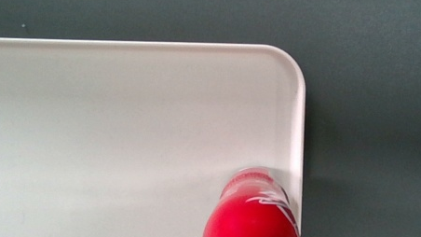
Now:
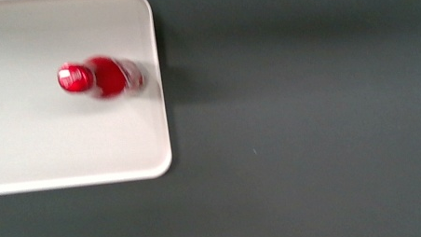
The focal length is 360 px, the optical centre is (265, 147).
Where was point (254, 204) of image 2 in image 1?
out of view
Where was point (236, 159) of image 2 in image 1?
out of view
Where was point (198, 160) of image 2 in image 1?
out of view
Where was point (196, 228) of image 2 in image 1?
out of view
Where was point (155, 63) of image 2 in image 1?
[293, 174]
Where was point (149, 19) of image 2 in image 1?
[297, 101]
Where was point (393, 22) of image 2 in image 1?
out of view
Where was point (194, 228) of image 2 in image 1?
out of view
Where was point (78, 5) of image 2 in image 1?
[180, 63]
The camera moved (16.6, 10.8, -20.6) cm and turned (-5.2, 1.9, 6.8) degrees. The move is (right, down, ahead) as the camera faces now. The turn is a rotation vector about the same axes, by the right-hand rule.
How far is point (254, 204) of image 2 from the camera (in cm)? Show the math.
Match in image 1: out of view, so can't triangulate
Depth by eye ≈ 54.7 cm
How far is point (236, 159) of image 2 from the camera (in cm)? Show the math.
Match in image 1: out of view, so can't triangulate
Depth by eye ≈ 53.2 cm
